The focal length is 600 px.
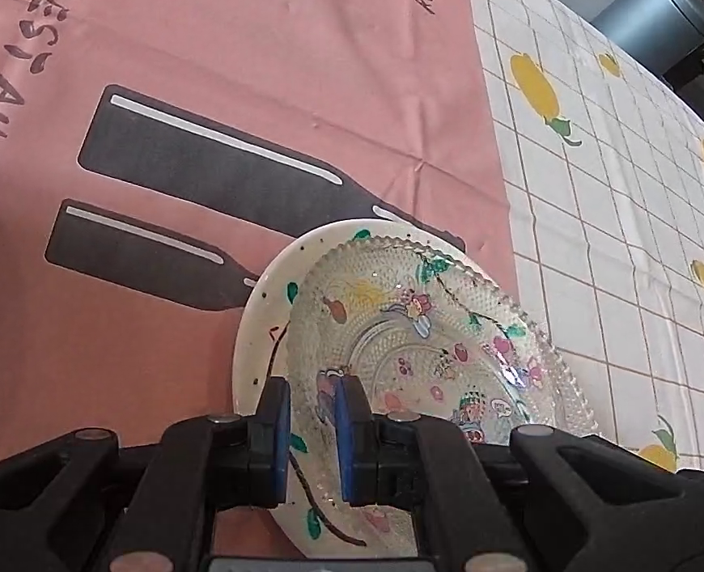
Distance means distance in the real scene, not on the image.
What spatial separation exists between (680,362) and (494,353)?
20.2cm

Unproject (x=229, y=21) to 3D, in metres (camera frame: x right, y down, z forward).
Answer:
(-0.057, -0.124, 0.261)

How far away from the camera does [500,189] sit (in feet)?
1.05

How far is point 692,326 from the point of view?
0.39 m

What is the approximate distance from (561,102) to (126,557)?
43.3 cm

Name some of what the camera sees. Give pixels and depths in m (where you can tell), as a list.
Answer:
- clear patterned glass plate (431, 348)
- grey bin (654, 12): 1.295 m

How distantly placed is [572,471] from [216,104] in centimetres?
20.3

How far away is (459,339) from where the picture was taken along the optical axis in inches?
9.28

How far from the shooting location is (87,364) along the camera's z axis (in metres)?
0.17

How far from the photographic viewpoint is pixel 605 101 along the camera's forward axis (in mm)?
471

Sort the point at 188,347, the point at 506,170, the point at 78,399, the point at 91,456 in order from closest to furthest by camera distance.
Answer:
the point at 91,456
the point at 78,399
the point at 188,347
the point at 506,170

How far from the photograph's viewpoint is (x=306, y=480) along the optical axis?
171mm

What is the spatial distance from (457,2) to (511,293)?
0.762 feet

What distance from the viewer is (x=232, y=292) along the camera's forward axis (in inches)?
8.07

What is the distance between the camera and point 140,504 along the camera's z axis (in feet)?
0.24

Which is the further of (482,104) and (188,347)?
(482,104)

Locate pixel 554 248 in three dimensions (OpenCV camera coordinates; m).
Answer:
(0.114, -0.020, 0.325)

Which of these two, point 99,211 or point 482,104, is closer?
point 99,211
